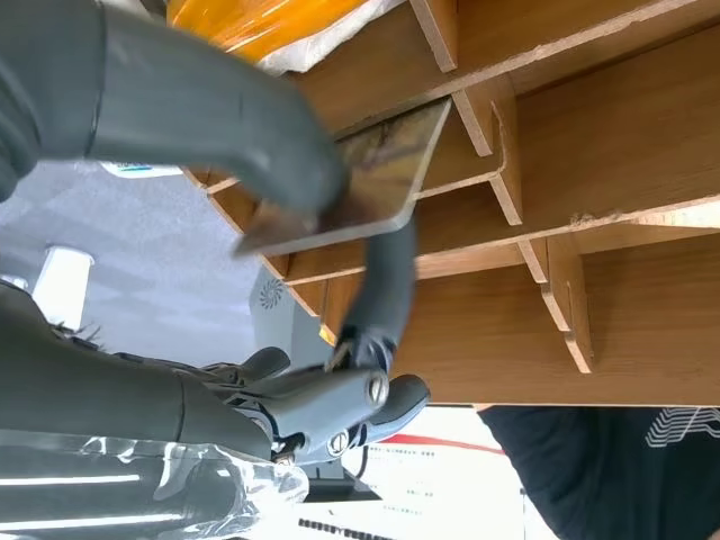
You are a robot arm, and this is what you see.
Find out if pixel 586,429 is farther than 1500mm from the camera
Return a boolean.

False

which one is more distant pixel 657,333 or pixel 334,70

pixel 657,333

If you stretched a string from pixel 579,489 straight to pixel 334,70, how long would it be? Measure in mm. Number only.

718

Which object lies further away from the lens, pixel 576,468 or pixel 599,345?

pixel 576,468

